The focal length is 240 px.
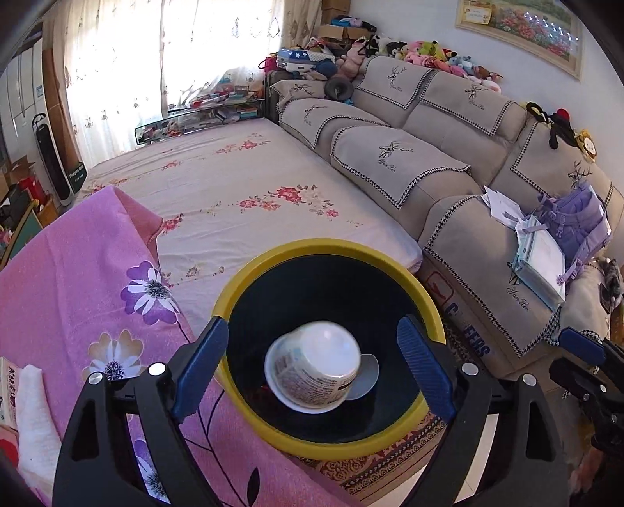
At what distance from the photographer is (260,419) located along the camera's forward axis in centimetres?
16.1

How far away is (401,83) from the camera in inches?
51.89

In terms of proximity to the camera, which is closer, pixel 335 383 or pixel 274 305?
pixel 335 383

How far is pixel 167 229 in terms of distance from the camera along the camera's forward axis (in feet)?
3.041

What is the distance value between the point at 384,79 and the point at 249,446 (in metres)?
2.072

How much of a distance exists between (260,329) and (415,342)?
22.5 centimetres

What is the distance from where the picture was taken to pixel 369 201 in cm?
117.0

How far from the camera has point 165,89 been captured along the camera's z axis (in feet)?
5.458

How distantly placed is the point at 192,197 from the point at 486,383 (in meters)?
1.281

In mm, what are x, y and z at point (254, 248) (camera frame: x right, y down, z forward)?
(-210, -34, 893)

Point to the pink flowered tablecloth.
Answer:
[78,293]

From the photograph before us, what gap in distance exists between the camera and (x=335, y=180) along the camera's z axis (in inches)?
50.68

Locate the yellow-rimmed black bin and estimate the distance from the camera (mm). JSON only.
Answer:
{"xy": [327, 245], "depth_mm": 280}

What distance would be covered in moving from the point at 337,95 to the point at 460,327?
1914 millimetres

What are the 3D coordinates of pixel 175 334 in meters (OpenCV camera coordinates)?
(-0.098, 0.057, 0.150)

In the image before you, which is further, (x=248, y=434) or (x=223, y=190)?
(x=223, y=190)

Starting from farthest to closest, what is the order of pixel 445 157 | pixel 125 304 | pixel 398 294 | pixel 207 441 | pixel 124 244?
pixel 445 157, pixel 398 294, pixel 124 244, pixel 125 304, pixel 207 441

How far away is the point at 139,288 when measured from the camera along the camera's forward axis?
6.48 inches

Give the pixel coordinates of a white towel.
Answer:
(34,413)

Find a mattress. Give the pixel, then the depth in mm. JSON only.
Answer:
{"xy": [234, 195], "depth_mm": 1122}

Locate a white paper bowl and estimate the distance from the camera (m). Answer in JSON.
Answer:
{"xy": [313, 366], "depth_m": 0.170}

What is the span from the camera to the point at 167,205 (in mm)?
1046
